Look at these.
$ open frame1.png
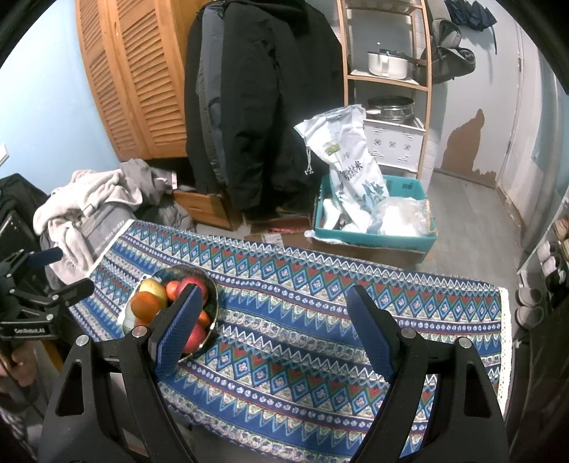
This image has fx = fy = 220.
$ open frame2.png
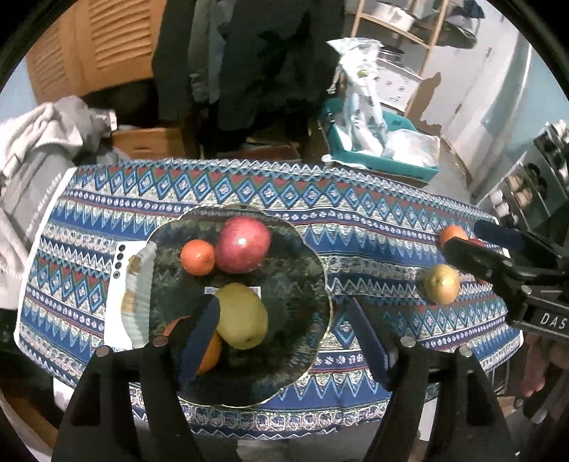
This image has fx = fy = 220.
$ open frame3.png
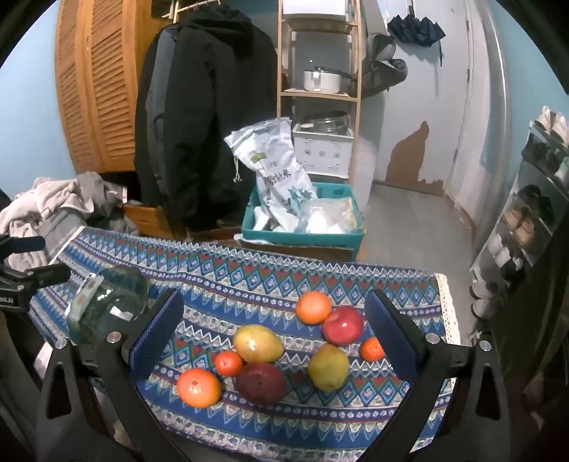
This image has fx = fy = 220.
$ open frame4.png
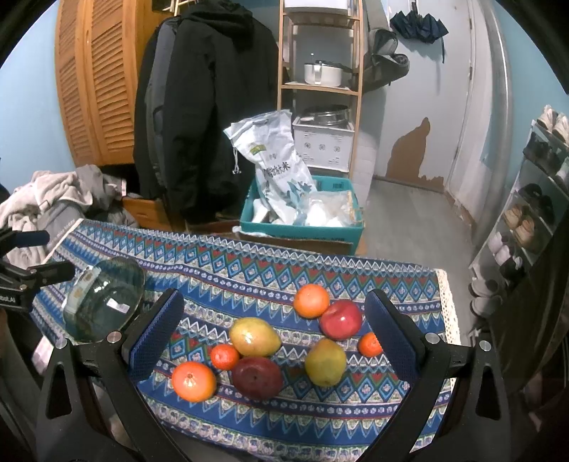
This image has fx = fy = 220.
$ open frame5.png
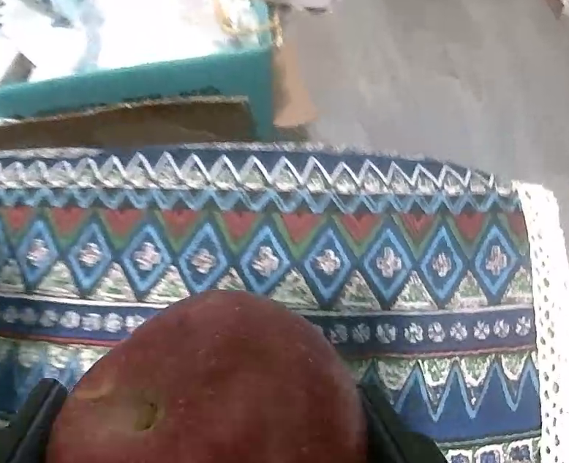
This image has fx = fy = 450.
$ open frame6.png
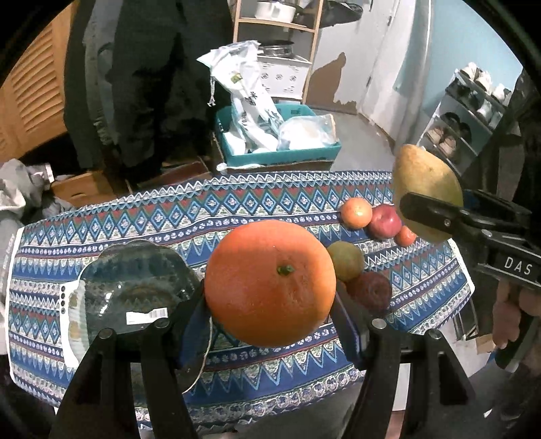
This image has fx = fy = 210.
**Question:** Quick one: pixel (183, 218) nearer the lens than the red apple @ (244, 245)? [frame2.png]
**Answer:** no

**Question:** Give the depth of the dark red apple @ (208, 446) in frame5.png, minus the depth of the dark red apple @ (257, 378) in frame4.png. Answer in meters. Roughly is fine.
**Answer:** -0.17 m

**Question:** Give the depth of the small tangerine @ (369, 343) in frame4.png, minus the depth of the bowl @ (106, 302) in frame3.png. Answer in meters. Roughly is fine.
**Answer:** -0.10 m

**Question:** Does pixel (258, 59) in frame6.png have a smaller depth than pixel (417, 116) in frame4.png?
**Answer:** yes

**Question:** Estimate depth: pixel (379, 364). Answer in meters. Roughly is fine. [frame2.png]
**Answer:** 0.07 m

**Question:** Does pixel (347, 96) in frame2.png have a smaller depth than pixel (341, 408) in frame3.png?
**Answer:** no

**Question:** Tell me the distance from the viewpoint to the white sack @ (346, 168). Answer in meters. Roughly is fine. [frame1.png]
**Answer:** 0.55 m

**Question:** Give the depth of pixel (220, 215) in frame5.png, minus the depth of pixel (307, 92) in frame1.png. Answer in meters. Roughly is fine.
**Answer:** -0.26 m

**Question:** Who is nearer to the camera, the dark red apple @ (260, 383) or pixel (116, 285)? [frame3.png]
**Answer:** the dark red apple @ (260, 383)

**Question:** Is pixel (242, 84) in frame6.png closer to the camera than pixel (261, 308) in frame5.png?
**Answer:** no

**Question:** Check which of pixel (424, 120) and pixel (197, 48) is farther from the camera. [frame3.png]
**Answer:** pixel (424, 120)

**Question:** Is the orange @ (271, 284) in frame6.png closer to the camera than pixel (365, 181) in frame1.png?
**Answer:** yes

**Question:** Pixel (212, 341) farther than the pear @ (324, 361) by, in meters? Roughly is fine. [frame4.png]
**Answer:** 0.07 m

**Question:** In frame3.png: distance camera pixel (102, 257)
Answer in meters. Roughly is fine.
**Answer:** 0.50 m

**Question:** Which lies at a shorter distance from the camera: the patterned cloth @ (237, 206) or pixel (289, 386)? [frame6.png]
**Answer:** pixel (289, 386)

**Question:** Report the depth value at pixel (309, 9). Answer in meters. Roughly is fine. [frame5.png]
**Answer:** 1.01 m

